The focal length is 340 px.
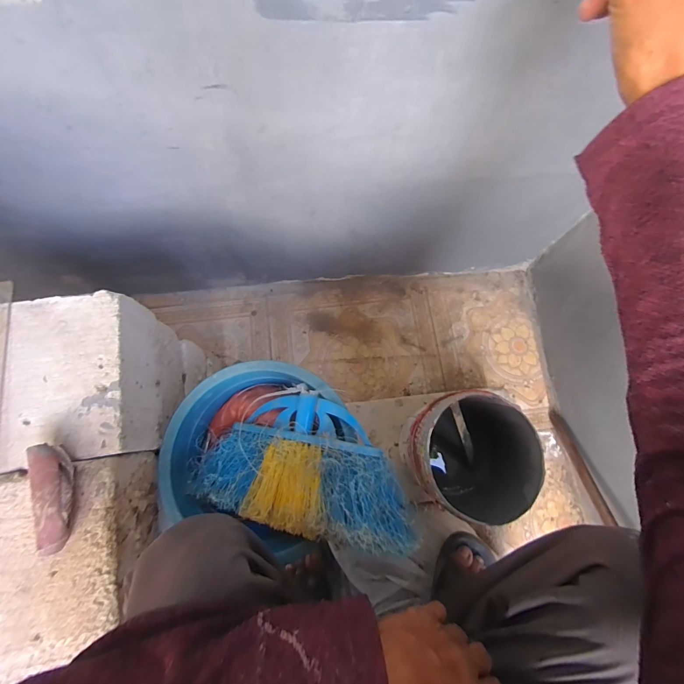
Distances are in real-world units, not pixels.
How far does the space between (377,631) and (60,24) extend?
1.781 ft

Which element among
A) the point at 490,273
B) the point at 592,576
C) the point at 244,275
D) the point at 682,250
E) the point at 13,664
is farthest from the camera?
the point at 490,273

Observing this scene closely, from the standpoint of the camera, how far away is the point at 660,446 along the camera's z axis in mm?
236

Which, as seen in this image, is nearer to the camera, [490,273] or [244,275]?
[244,275]

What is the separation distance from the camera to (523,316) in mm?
858

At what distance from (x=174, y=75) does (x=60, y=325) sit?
31.1 centimetres

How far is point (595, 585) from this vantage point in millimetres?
279

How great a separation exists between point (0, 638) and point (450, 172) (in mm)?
760

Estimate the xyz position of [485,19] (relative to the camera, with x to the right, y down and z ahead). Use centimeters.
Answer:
(13.7, -30.8, 32.6)

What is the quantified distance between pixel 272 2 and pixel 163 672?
524 mm

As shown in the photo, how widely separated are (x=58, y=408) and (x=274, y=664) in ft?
1.161

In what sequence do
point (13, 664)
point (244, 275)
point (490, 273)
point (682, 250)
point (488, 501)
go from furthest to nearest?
point (490, 273)
point (244, 275)
point (488, 501)
point (13, 664)
point (682, 250)

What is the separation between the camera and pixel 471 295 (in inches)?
34.06

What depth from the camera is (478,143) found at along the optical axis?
471mm

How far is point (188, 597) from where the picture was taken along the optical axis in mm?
258

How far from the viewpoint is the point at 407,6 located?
312mm

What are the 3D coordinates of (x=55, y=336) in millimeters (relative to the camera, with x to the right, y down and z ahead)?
(-345, -7, 411)

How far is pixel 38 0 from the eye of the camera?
0.919 ft

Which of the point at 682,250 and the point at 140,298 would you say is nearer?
the point at 682,250

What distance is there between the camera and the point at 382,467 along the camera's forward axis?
390 mm

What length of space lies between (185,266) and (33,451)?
484mm

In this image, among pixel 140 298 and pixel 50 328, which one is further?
pixel 140 298

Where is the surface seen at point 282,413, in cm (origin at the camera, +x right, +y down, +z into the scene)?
(-8.4, 10.1, 48.2)
